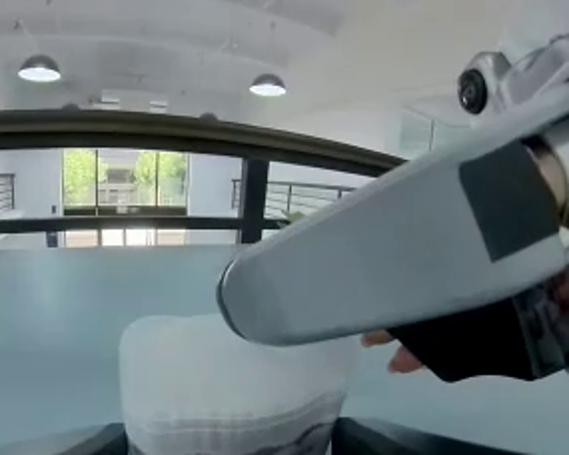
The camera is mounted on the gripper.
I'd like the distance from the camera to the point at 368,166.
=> approximately 36in
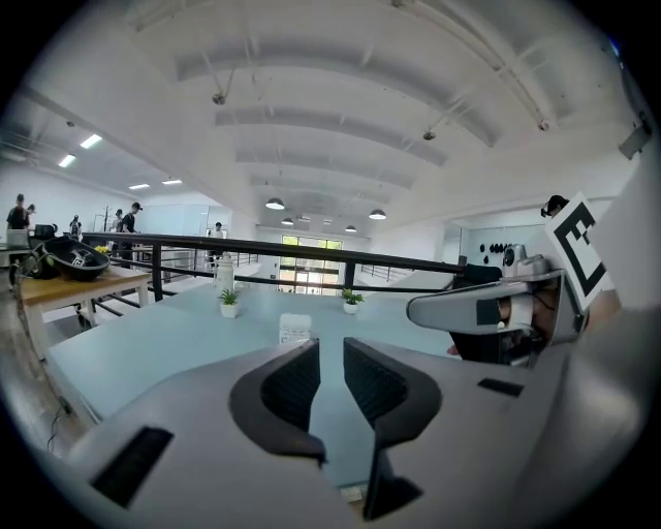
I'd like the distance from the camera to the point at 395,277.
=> approximately 241in
